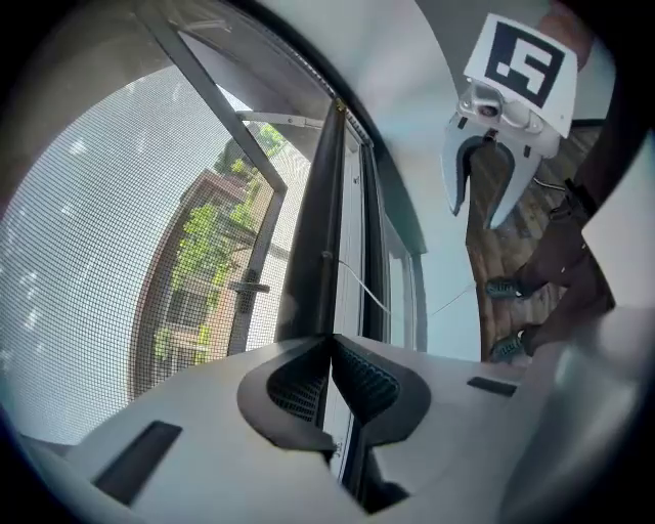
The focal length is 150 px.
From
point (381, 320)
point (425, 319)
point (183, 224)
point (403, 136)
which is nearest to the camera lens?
point (381, 320)

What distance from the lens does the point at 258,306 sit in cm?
39.9

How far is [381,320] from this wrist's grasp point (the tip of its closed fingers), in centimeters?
11.0

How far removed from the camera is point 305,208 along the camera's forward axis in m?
0.133

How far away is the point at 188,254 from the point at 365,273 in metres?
0.388

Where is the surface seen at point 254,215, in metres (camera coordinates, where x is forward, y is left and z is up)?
(0.434, 0.217, 0.141)

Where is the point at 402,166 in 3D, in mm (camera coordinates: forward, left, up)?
(452, -263, 330)

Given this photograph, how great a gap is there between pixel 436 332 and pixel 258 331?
3.081 ft

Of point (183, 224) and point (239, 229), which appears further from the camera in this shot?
point (239, 229)

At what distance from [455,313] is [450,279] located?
8.18 inches

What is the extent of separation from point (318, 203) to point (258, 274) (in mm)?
347

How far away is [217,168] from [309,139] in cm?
27.7

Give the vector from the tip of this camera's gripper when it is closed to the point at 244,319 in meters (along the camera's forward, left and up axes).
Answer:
(0.256, 0.224, -0.099)

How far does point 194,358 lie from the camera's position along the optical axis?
262 mm

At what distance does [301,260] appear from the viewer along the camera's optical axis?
119 millimetres

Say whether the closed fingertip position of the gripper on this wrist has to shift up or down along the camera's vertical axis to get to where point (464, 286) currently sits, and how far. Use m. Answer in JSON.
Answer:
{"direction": "down", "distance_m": 0.091}

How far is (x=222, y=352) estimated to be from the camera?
313 mm

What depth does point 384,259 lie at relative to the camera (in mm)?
230

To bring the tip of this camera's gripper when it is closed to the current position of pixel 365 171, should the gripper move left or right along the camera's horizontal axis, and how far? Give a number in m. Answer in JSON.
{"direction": "right", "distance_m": 0.084}

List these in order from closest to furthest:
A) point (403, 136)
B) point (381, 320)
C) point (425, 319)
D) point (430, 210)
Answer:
point (381, 320), point (403, 136), point (430, 210), point (425, 319)

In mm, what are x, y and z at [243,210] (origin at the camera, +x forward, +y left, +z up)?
(408, 242, 151)

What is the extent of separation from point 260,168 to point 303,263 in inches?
19.26

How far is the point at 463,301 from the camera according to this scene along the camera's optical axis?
2.361 ft

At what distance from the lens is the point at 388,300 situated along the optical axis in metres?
0.209

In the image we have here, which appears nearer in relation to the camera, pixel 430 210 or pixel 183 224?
pixel 183 224

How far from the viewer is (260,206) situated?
0.453m

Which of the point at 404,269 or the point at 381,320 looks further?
the point at 404,269
